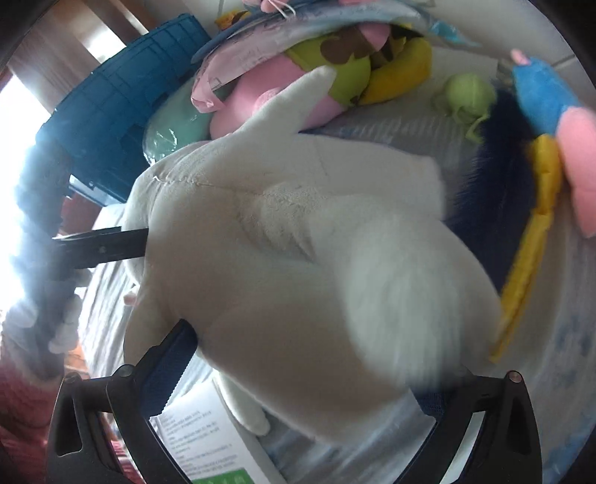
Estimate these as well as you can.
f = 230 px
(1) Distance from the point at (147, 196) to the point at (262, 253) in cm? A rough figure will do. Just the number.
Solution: 10
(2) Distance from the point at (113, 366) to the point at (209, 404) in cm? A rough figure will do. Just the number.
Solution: 22
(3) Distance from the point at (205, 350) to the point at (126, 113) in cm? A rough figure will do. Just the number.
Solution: 53
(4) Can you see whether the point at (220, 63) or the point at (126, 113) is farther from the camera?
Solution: point at (126, 113)
